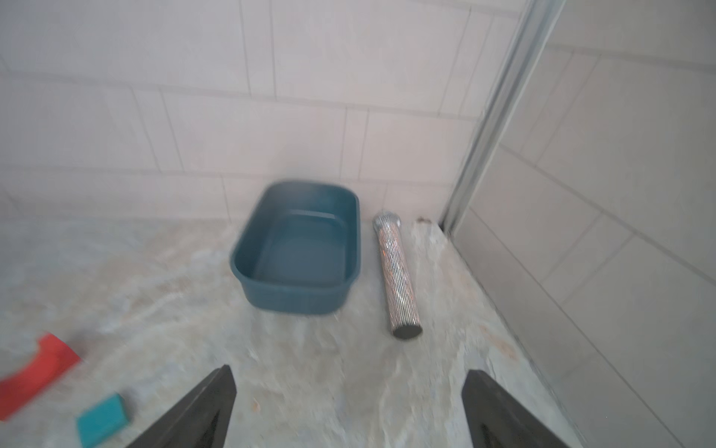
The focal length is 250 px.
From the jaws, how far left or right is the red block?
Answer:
289 millimetres left.
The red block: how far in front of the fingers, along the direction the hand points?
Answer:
102 millimetres.
